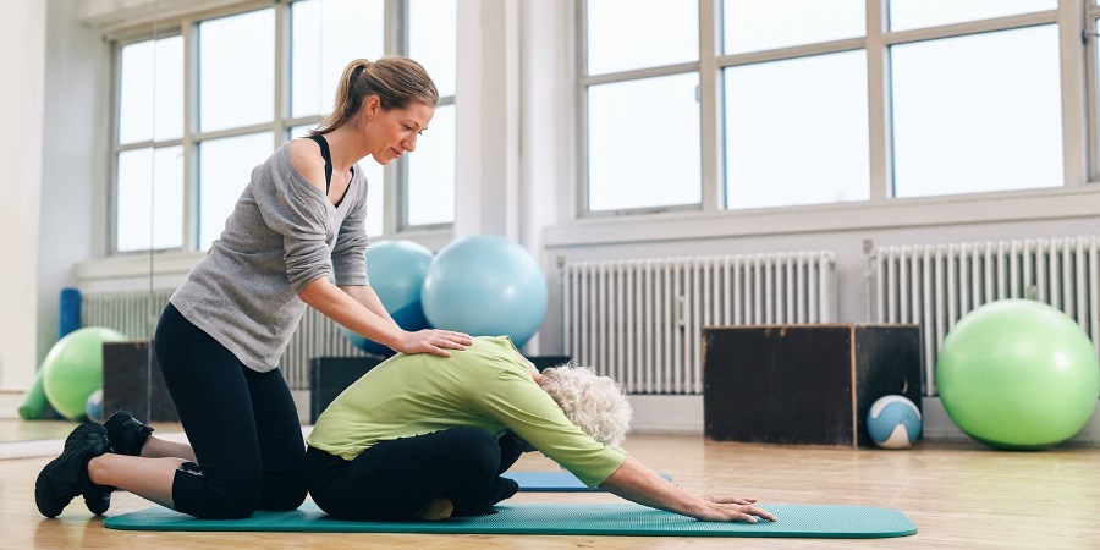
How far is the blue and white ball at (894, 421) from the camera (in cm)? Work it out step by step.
Edge pixels: (866, 421), (923, 421)
True size ≈ 22.8 cm
Apparent size = 923 - 866 = 57 px
Focal length ≈ 1130 px
Depth = focal length * true size / apparent size = 1130 * 22.8 / 57 = 452.0 cm
